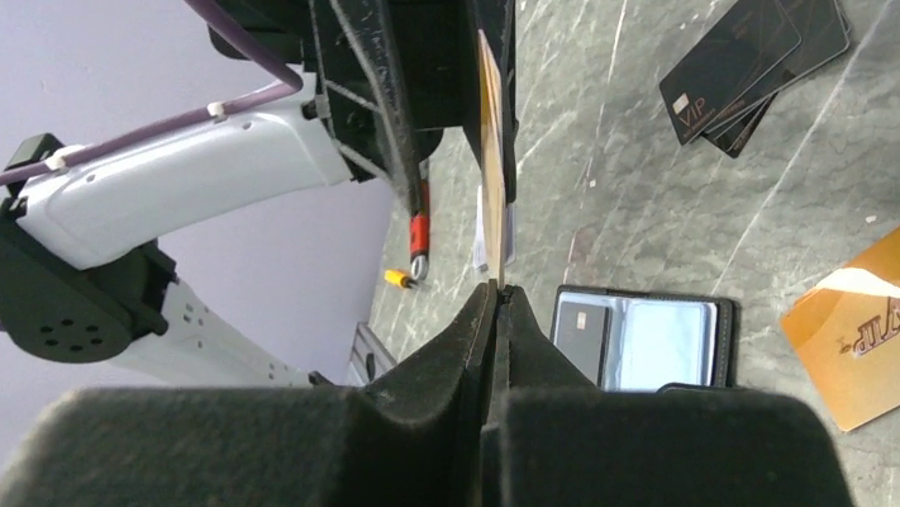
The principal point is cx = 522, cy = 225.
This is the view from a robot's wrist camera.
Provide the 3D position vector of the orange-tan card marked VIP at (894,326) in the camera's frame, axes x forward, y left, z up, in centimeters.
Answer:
(21.1, -14.4, -3.9)
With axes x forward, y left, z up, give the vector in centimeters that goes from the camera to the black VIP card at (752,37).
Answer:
(29.4, -12.4, 10.1)
